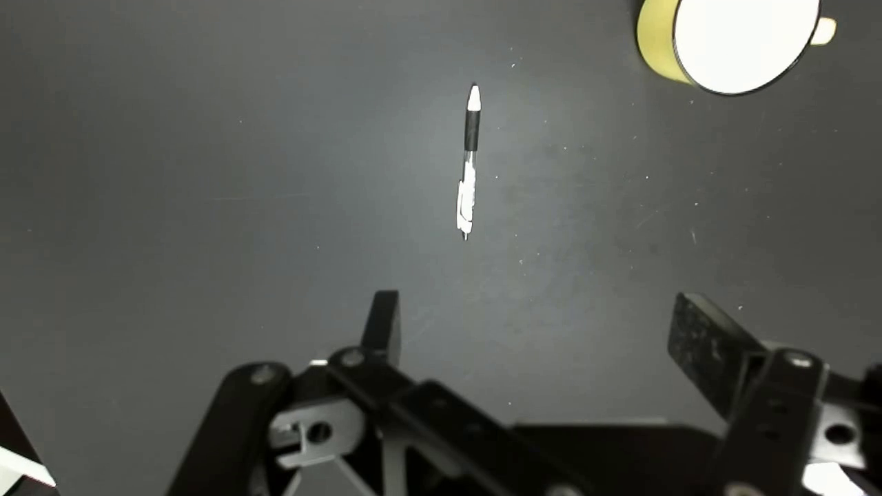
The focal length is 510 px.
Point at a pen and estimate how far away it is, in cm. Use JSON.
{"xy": [473, 107], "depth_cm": 43.5}
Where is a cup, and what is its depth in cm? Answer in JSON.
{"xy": [721, 45], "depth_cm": 33.4}
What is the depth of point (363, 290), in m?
0.506
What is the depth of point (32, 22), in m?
0.409
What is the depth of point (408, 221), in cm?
47.7
